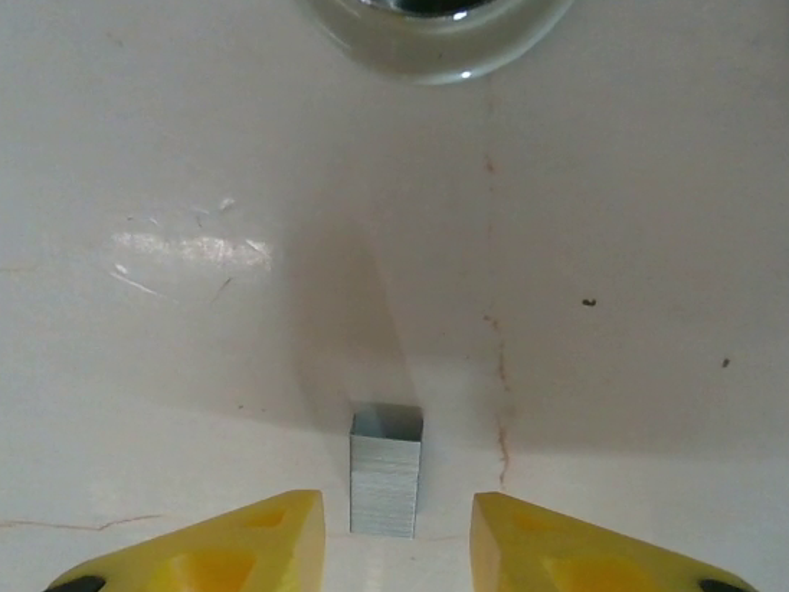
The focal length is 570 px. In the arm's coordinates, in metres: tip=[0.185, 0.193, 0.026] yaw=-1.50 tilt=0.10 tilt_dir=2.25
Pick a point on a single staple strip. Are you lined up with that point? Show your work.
Single staple strip: at (388, 473)
Spot straight below the gripper: (404, 458)
Offset right in the picture ≈ -0.003 m
Offset up in the picture ≈ -0.004 m
Picture right, in the arm's axes = (cos(yaw), sin(yaw)) = (cos(-1.50), sin(-1.50)) = (0.071, -0.997)
Picture up, in the arm's axes = (-sin(yaw), cos(yaw)) = (0.997, 0.071)
Move = offset right * picture right + offset up * picture up = -0.003 * (0.071, -0.997) + (-0.004) * (0.997, 0.071) = (-0.004, 0.003) m
New position = tip + move = (0.185, 0.193) + (-0.004, 0.003) = (0.181, 0.196) m
Length of the move = sqrt((-0.004)^2 + 0.003^2) = 0.005 m
Lined up (within 0.02 m)? 0.005 < 0.02, so yes
